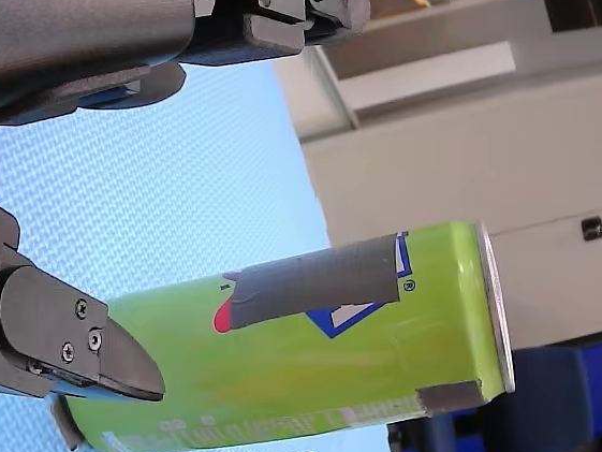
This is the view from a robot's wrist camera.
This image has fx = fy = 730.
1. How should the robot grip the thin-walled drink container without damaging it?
It should close gently around the middle, using just enough force to keep it from slipping without denting it.
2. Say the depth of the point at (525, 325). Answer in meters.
2.44 m
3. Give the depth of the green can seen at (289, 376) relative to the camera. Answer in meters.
0.20 m
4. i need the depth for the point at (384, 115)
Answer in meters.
2.43 m
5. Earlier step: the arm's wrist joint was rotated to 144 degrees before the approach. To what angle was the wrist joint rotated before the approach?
The wrist joint was rotated to 144 degrees.
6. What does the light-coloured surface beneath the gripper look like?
It is a light blue surface with a fine, regular texture, like a foam mat.
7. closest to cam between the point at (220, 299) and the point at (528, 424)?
the point at (220, 299)
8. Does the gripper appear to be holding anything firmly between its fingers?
No, its fingers are open with nothing clamped between them, though one fingertip is close to or touching the can.
